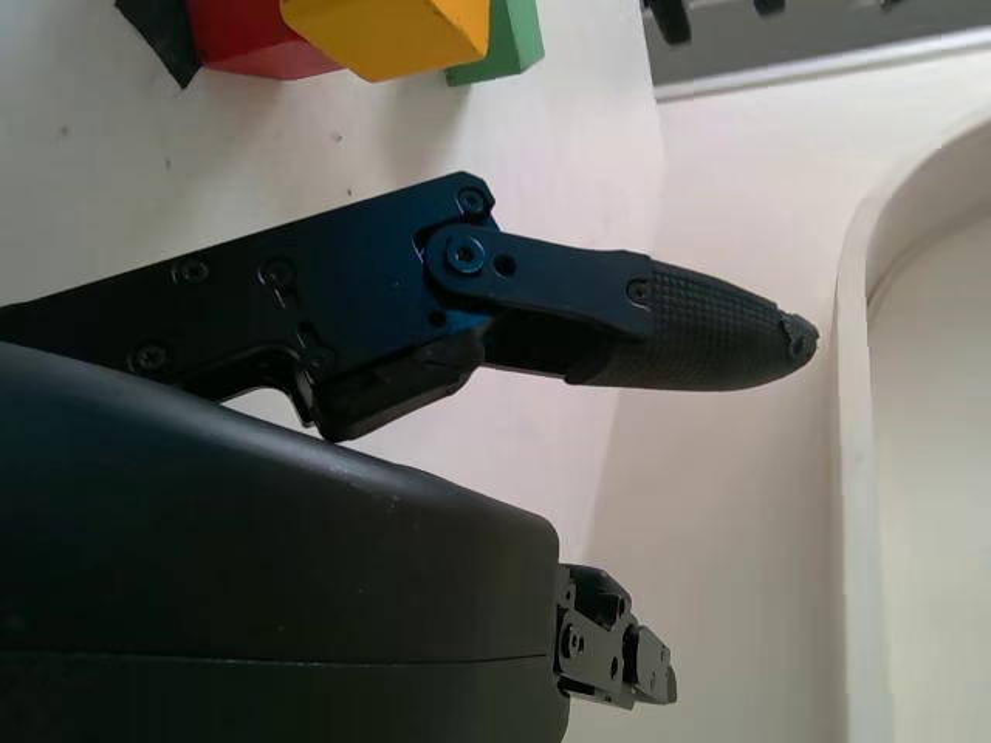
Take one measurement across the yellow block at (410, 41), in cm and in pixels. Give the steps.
True size: about 5.7 cm
Edges: (308, 41), (488, 41)
Size in the image = 488 - 308 = 180 px
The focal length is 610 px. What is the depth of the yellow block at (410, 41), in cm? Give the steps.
Depth = focal length * true size / size in the image = 610 * 5.7 / 180 = 19.3 cm
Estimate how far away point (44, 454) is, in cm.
4.7
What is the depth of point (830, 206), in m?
0.919
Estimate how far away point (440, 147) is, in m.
0.342
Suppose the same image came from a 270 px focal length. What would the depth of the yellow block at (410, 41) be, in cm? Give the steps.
Depth = focal length * true size / size in the image = 270 * 5.7 / 180 = 8.6 cm
